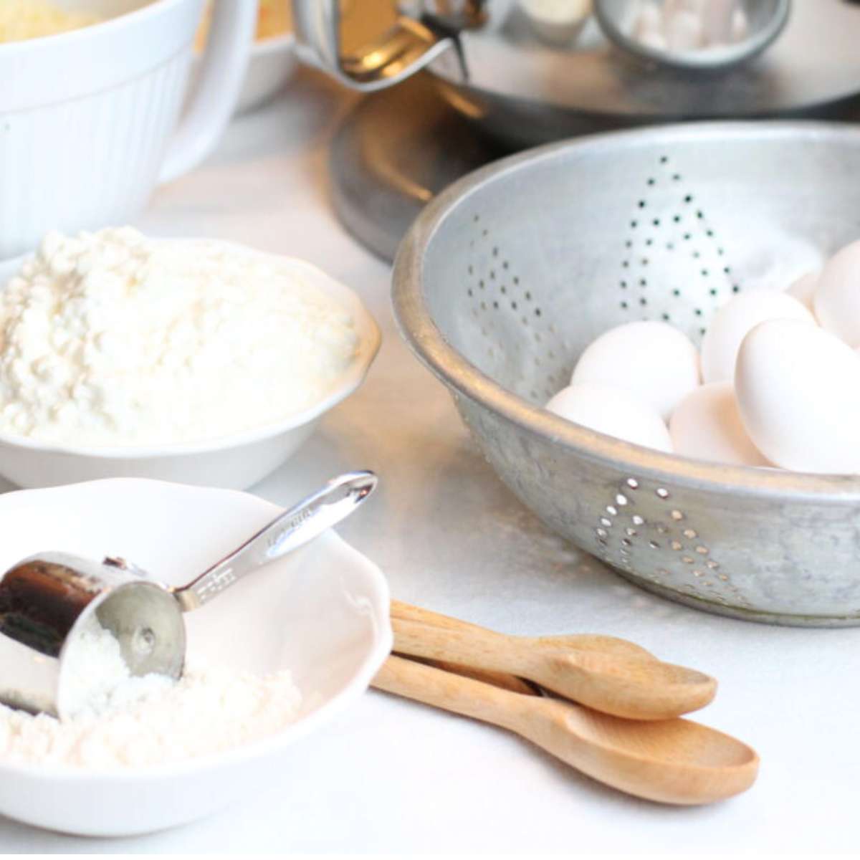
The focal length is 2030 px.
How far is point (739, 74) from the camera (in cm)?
91.8
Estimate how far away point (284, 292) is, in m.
0.825
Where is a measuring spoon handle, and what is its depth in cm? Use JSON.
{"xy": [280, 537], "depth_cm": 69.5}
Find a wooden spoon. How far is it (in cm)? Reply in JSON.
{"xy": [593, 737], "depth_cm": 68.0}
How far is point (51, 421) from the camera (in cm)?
76.1
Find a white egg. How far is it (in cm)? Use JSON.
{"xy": [642, 364], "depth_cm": 81.2}
